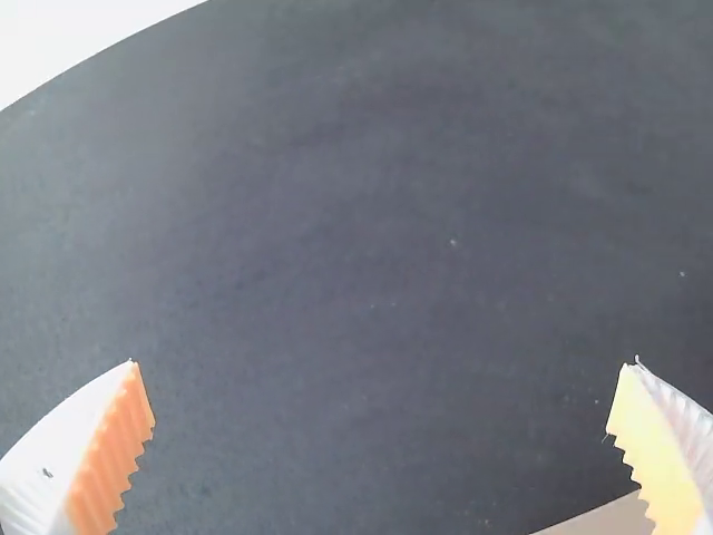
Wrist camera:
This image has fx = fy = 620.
point (436, 365) range from camera: 35.6 centimetres
point (135, 96) range from camera: 56.2 centimetres
point (647, 342) range from camera: 33.7 centimetres
